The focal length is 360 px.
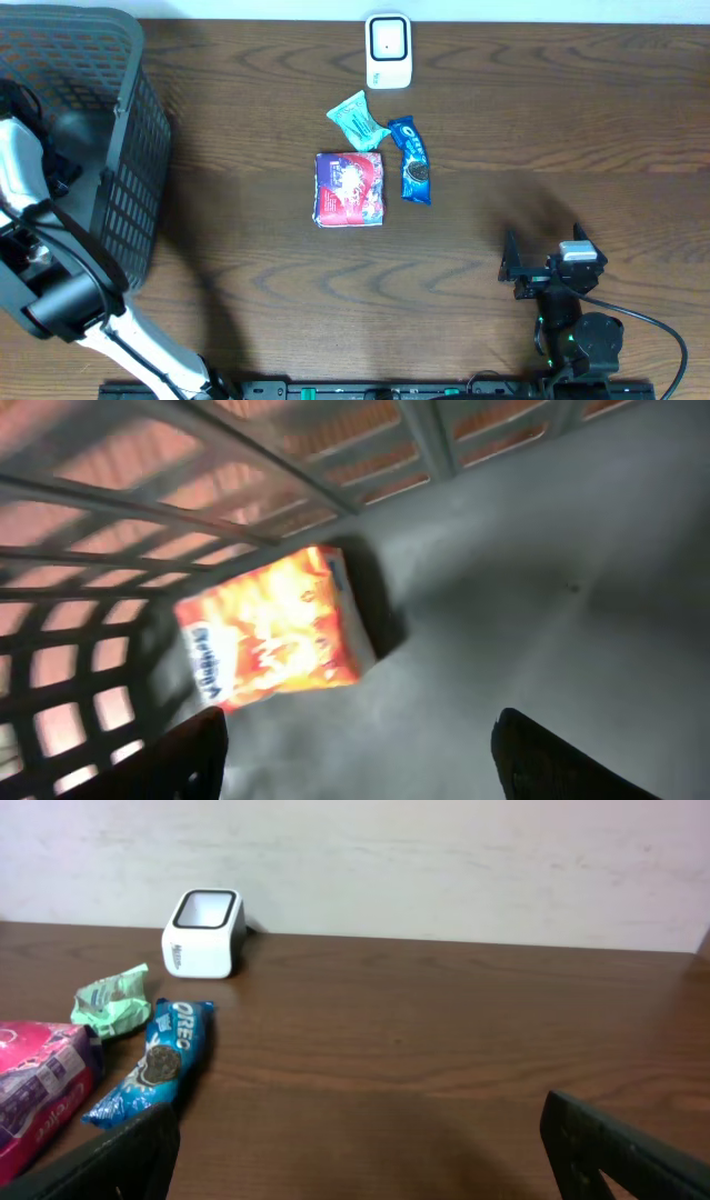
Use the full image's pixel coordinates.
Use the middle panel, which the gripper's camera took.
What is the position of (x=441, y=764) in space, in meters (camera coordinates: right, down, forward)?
(0.035, 0.069, 0.152)

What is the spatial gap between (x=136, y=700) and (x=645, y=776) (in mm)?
225

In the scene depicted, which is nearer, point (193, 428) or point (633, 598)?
point (193, 428)

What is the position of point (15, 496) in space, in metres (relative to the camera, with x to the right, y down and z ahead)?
(-0.066, -0.020, 0.069)

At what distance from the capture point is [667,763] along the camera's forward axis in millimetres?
125

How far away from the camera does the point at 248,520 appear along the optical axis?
0.120 meters

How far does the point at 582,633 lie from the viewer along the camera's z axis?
13.0 cm

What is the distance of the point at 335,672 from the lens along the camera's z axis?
13.2 centimetres

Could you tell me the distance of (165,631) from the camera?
18.6 cm

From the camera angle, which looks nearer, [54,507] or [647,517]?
[54,507]

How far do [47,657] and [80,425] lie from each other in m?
0.135

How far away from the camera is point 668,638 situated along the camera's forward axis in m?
0.122

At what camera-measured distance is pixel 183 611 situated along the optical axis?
0.503 ft

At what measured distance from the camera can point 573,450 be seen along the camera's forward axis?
0.122m

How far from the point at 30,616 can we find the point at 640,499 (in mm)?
220

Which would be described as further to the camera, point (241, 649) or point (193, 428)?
point (241, 649)

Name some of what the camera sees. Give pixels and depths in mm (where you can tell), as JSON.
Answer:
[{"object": "mesh basket", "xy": [334, 445]}, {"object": "glossy orange packet", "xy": [272, 641], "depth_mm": 140}]
